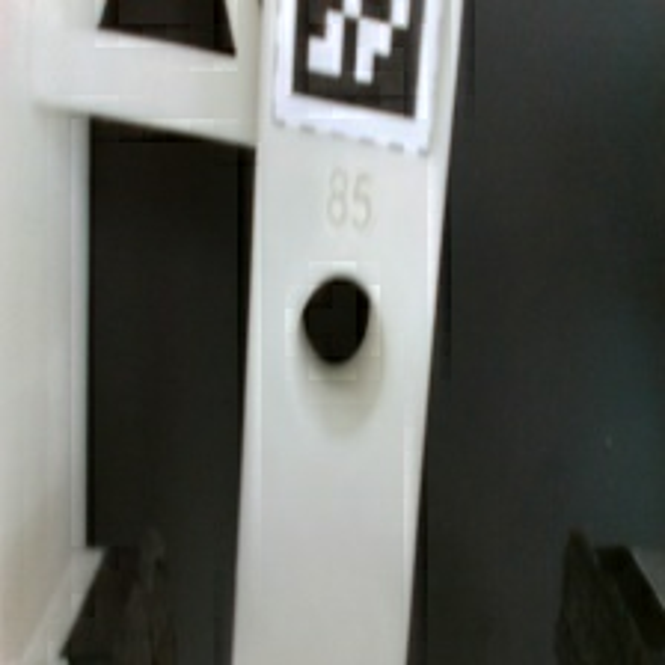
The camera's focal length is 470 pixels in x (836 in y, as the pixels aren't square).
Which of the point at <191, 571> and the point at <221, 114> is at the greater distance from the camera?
point at <191, 571>
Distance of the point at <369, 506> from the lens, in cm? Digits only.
8.0
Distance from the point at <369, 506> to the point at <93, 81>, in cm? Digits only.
6.3
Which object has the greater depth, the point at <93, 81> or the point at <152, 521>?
point at <152, 521>
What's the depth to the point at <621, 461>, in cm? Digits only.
11.2
